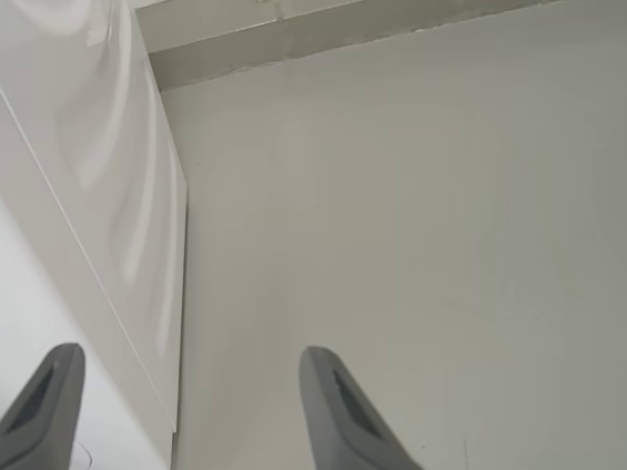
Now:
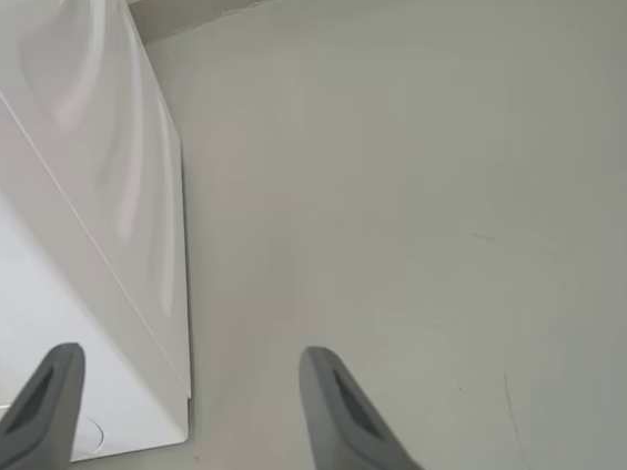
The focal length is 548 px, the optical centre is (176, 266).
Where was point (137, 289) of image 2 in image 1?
[135, 329]
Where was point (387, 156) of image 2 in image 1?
[378, 221]
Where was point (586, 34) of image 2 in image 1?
[571, 125]
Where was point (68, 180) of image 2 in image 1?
[84, 229]
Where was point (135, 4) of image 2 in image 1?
[155, 54]
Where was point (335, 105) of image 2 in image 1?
[335, 168]
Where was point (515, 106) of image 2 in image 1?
[500, 186]
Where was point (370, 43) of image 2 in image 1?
[372, 112]
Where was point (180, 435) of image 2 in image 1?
[164, 466]
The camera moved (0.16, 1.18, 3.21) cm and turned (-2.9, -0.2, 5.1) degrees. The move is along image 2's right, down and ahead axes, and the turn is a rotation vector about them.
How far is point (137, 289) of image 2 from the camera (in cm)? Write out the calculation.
In image 1: (135, 329)
Lens distortion: small
With the camera's turn undone = (135, 329) rotated by (2.9, 0.2, -5.1) degrees = (142, 304)
Disparity in y = 304 - 289 = 15 px
Pixels from centre = 304 - 266 = 38 px
Depth = (focal length * move down - pixels from centre * move ahead) / disparity = (548 * 1.18 - 38 * 3.21) / 15 = (646.64 - 121.98) / 15 = 524.66 / 15 = 35.0 cm
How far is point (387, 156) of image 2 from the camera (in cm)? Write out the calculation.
In image 1: (378, 221)
Lens distortion: small
With the camera's turn undone = (378, 221) rotated by (2.9, 0.2, -5.1) degrees = (375, 175)
Disparity in y = 175 - 156 = 19 px
Pixels from centre = 175 - 266 = -91 px
Depth = (focal length * move down - pixels from centre * move ahead) / disparity = (548 * 1.18 - (-91) * 3.21) / 19 = (646.64 - (-292.11)) / 19 = 938.75 / 19 = 49.4 cm
